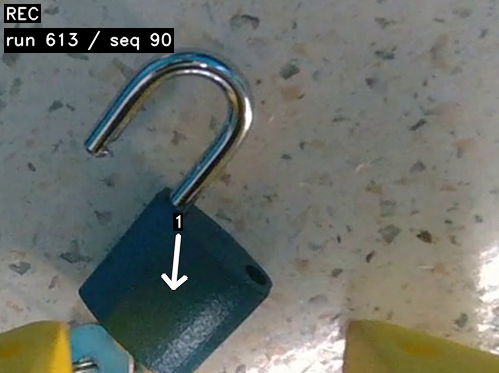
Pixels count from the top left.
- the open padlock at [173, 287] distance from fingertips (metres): 0.014
